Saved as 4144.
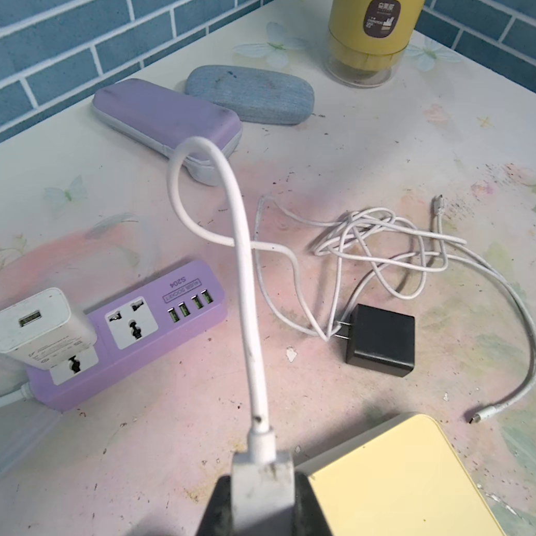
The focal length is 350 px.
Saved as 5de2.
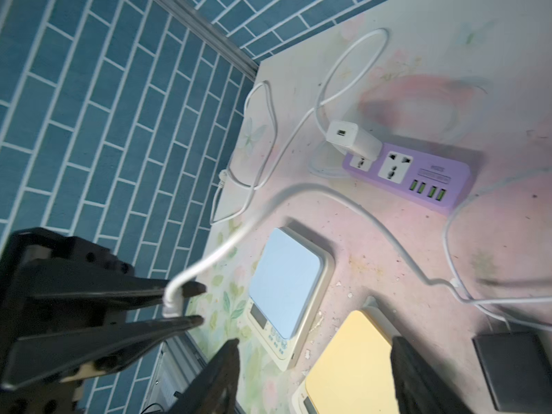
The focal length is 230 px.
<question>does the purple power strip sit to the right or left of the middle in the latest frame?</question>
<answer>right</answer>
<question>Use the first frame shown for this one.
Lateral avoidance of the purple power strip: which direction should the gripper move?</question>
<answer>right</answer>
